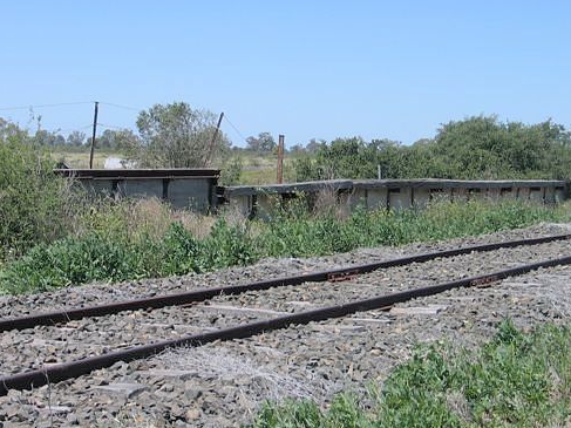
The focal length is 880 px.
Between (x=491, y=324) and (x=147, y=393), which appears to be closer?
(x=147, y=393)

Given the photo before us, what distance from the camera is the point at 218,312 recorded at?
1046 centimetres

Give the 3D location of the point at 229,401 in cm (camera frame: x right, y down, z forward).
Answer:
(-44, 145, 683)

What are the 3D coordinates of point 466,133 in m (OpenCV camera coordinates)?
(9.99, -4.48, 48.61)

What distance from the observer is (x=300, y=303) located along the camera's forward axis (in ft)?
36.4

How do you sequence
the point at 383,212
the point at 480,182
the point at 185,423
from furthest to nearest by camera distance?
1. the point at 480,182
2. the point at 383,212
3. the point at 185,423

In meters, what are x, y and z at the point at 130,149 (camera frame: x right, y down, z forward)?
(-5.71, -2.38, 32.55)

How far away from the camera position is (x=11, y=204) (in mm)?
15986

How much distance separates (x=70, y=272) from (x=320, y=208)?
11076 mm

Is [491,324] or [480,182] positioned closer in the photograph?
[491,324]

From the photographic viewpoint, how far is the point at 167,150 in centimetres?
3195

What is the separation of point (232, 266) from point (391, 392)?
312 inches

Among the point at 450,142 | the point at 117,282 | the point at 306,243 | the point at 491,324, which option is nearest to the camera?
the point at 491,324

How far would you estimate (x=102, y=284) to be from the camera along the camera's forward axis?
41.0 feet

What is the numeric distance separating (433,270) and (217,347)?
6.81 metres

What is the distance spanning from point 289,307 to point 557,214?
65.4ft

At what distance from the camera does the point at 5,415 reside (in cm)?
637

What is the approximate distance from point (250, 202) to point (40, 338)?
45.6 ft

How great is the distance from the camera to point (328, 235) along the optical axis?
700 inches

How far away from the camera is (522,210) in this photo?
1027 inches

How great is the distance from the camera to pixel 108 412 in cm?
646

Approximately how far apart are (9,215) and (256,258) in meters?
4.55

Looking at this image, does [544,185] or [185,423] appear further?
[544,185]
